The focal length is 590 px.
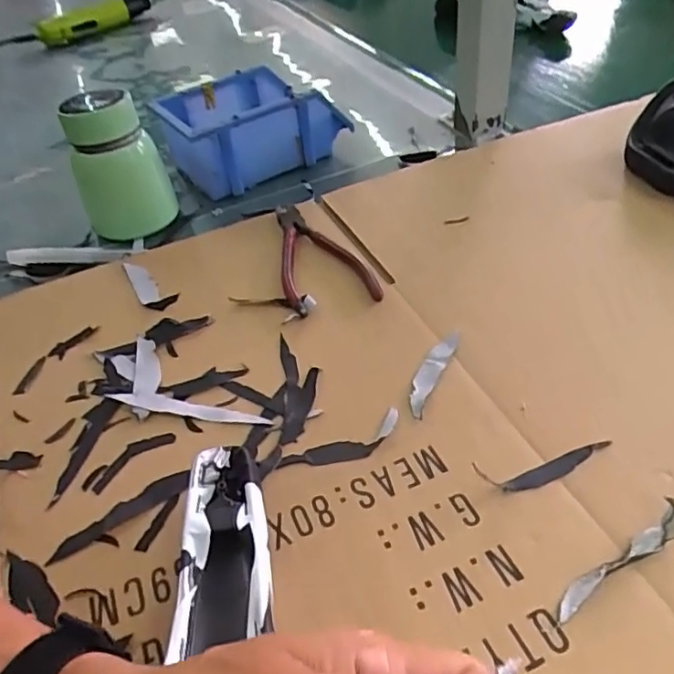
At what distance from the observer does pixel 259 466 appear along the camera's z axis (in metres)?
0.347

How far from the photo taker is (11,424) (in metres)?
0.390

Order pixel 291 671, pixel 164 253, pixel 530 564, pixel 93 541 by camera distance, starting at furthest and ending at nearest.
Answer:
1. pixel 164 253
2. pixel 93 541
3. pixel 530 564
4. pixel 291 671

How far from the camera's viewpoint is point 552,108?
30.58 inches

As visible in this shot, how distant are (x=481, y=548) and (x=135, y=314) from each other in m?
0.309

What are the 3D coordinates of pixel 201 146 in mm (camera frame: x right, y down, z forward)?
(-130, -183, 567)

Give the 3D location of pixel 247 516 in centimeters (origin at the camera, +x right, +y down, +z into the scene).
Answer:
(-4.5, 9.0, 29.7)

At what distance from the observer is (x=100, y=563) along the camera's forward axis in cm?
31.6

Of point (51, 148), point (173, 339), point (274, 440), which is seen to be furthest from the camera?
point (51, 148)

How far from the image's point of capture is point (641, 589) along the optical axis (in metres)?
0.276

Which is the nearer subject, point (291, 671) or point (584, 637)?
point (291, 671)

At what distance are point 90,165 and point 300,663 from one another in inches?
19.03

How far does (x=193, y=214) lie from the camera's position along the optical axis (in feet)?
1.932

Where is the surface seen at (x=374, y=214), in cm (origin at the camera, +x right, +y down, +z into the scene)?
(4.1, -13.2, 63.3)

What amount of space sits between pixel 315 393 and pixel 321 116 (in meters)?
0.357

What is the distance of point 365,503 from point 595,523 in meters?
0.119

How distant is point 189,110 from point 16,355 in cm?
34.8

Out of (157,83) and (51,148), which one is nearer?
(51,148)

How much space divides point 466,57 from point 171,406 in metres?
0.442

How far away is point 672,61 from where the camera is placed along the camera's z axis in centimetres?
77.8

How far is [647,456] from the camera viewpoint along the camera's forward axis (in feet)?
1.066

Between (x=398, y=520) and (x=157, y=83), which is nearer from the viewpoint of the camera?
(x=398, y=520)

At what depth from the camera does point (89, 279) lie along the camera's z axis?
0.502 m
